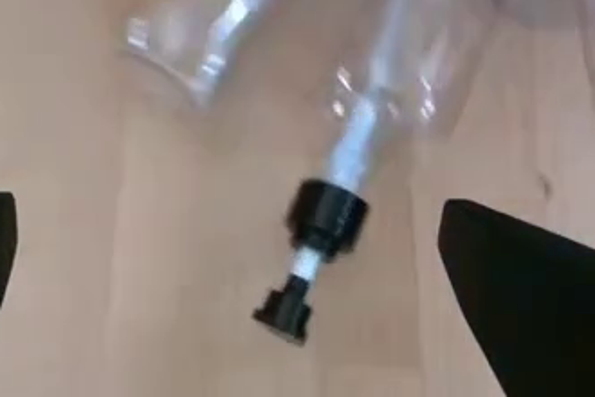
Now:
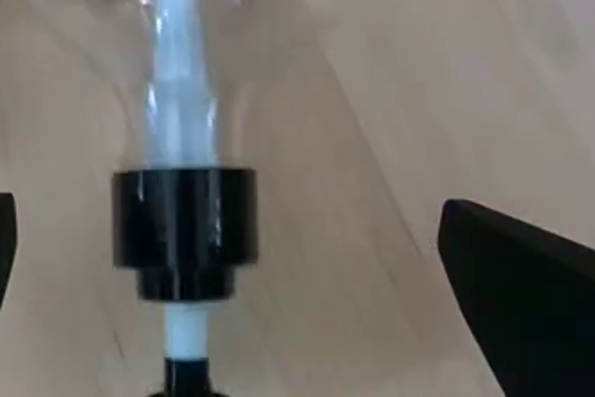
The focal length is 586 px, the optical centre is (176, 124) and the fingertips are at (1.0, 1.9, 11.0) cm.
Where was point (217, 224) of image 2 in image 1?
[342, 222]
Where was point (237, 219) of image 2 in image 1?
[353, 226]
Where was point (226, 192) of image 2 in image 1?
[353, 210]
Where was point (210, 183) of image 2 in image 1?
[347, 201]
